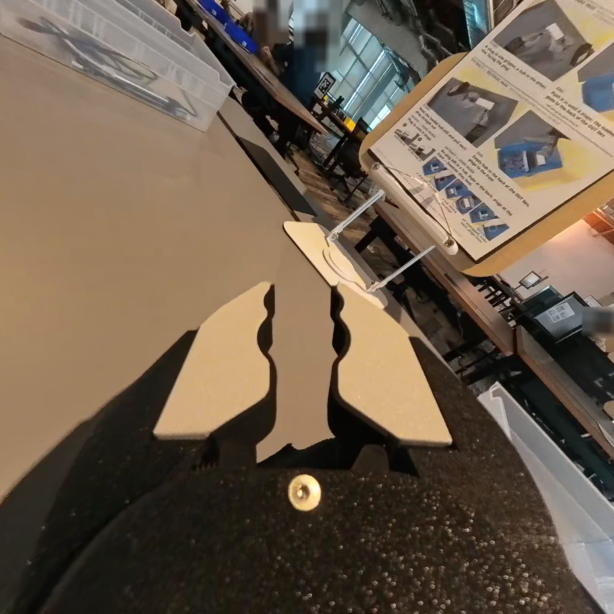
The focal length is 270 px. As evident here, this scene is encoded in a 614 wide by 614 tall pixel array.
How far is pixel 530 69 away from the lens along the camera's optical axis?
1.320 ft

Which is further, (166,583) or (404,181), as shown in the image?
(404,181)

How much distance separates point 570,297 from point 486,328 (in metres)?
1.081

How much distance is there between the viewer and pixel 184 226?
308 millimetres

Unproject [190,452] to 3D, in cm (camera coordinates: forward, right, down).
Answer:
(6.0, -2.6, 3.2)

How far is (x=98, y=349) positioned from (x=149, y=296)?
0.060 meters

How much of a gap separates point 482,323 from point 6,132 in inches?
66.71

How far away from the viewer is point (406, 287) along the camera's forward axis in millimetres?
2538

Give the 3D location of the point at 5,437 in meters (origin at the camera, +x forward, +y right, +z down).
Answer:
(0.129, -0.146, 0.063)

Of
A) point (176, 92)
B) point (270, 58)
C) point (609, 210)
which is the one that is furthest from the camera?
point (609, 210)

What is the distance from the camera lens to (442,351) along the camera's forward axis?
9.563 ft

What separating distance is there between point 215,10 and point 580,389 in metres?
4.623

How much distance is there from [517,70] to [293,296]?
485mm

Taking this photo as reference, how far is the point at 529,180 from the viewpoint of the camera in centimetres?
39.7

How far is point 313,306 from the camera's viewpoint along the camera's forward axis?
0.376 metres

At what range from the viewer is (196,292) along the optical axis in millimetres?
259

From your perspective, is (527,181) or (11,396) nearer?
(11,396)

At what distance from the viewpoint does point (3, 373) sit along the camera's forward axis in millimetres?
142

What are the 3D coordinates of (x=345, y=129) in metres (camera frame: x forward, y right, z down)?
(4.204, 0.585, -2.806)

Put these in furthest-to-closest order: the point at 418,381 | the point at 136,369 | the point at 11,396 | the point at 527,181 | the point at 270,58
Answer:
the point at 270,58
the point at 527,181
the point at 136,369
the point at 11,396
the point at 418,381

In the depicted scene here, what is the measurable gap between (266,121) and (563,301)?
10.761ft

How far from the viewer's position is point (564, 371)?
179.0 cm

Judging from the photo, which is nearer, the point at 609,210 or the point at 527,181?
the point at 527,181
